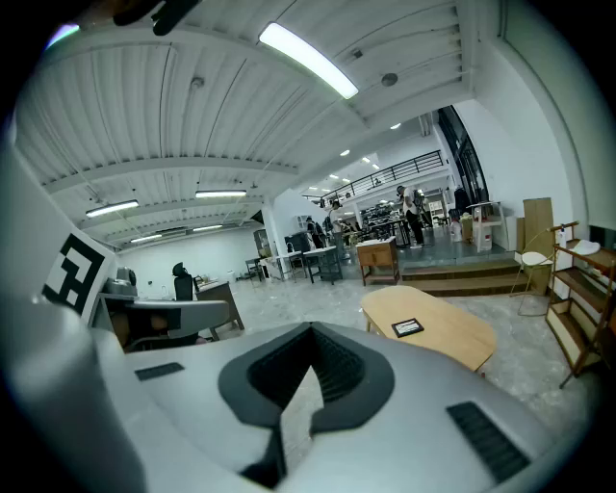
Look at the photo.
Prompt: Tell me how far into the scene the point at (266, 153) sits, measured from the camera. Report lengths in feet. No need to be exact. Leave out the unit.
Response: 8

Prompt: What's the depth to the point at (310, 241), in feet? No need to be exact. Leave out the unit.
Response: 15

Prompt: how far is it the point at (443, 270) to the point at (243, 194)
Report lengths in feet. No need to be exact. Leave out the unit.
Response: 14

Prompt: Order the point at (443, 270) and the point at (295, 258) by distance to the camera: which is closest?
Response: point at (443, 270)

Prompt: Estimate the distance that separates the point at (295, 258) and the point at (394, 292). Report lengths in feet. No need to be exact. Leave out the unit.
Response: 11

